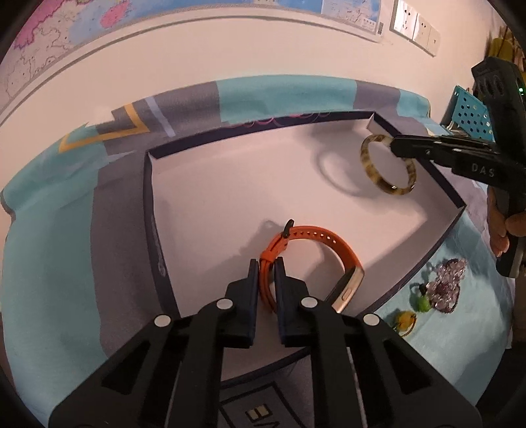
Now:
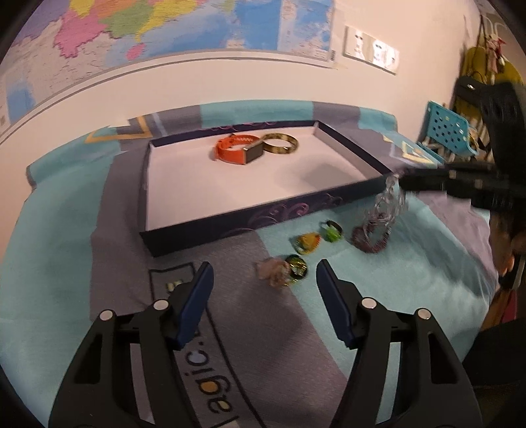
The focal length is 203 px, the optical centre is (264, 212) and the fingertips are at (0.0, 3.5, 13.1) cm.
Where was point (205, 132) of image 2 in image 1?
[229, 131]
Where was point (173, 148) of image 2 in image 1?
[185, 159]
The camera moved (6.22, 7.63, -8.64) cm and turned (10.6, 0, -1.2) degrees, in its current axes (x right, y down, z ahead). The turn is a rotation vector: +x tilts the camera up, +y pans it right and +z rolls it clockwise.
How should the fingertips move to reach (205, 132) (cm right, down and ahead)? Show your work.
Same point in image 1: (229, 131)
Lens distortion: too large to triangulate
Estimated depth ~ 28.0 cm
Right of the camera ~ -9.0 cm
Down from the camera ~ -12.1 cm
From the fingertips = (right, down, depth) - fingertips = (-9.0, -12.1, 28.0) - (0.0, 3.5, 13.1) = (-9.0, -15.6, 14.9) cm
Between the fingers? no
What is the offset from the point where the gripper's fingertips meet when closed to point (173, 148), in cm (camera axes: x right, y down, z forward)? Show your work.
Same point in image 1: (185, 159)
Lens distortion: too large to triangulate
Estimated depth ~ 26.9 cm
Right of the camera ~ -13.5 cm
Down from the camera ~ -9.5 cm
From the fingertips = (right, down, depth) - fingertips = (-13.5, -9.5, 26.9) - (0.0, 3.5, 13.1) = (-13.5, -13.0, 13.8) cm
Between the fingers? no
